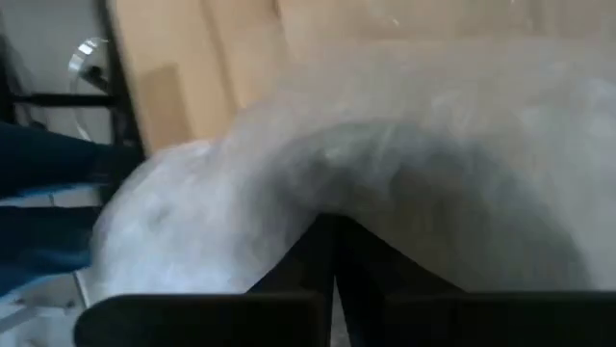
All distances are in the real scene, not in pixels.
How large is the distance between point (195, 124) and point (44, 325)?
9.212 ft

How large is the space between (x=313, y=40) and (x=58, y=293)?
2.543 m

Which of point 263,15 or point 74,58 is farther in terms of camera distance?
point 74,58

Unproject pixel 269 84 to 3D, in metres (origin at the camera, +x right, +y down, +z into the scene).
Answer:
(-0.022, -0.055, 0.191)

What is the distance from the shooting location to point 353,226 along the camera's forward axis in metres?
0.090

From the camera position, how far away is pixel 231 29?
0.194 m

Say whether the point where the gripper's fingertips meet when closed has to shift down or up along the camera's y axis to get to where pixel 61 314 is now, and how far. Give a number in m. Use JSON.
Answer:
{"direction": "down", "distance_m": 0.897}

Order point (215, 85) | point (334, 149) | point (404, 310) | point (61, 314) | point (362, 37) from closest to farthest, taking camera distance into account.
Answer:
point (404, 310)
point (334, 149)
point (362, 37)
point (215, 85)
point (61, 314)

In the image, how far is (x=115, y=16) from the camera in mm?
232

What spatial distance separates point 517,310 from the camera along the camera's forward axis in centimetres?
3.4

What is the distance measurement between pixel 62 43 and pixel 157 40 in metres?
1.591

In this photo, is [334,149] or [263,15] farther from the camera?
[263,15]

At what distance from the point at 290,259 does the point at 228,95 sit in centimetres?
16.0

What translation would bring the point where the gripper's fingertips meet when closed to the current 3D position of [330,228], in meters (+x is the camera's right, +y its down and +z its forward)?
(-0.003, -0.003, -0.020)

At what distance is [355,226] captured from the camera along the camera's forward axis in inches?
3.59

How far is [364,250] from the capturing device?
2.98 inches

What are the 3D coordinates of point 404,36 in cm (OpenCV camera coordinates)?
(4.9, -6.9, 15.4)

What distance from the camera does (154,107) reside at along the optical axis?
234mm

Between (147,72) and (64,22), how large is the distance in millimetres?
1562

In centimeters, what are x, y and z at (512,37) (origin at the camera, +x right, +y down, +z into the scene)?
(9.1, -6.1, 13.6)

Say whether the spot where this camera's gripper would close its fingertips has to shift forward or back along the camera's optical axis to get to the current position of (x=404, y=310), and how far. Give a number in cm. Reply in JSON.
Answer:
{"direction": "back", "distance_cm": 5.9}

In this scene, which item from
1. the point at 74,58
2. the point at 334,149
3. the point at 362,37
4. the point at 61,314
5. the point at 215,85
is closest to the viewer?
the point at 334,149

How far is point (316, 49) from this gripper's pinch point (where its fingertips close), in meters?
0.110

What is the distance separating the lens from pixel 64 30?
1.352 metres

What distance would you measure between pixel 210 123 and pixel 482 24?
0.168 metres

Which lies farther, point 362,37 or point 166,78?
point 166,78

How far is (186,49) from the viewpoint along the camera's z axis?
0.211 meters
